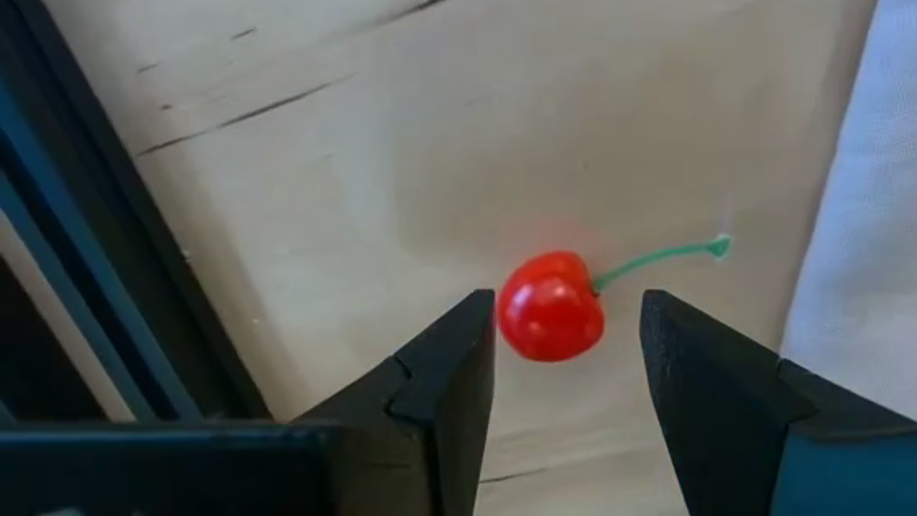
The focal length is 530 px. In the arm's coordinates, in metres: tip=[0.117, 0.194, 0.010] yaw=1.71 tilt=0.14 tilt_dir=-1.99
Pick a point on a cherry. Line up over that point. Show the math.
Cherry: at (551, 306)
Where the gripper would land: (581, 295)
Error right in the picture ~ -0.007 m
Error up in the picture ~ -0.002 m
Picture right, in the arm's axes = (cos(yaw), sin(yaw)) = (cos(1.71), sin(1.71)) = (-0.139, 0.990)
Picture up, in the arm's axes = (-sin(yaw), cos(yaw)) = (-0.990, -0.139)
Move = error right * picture right + error up * picture up = -0.007 * (-0.139, 0.990) + (-0.002) * (-0.990, -0.139) = (0.003, -0.007) m
New position = tip + move = (0.117, 0.194) + (0.003, -0.007) = (0.120, 0.187) m
Distance to move = sqrt(0.003**2 + (-0.007)**2) = 0.008 m
Lined up before the move (within 0.02 m)? 0.008 < 0.02, so yes
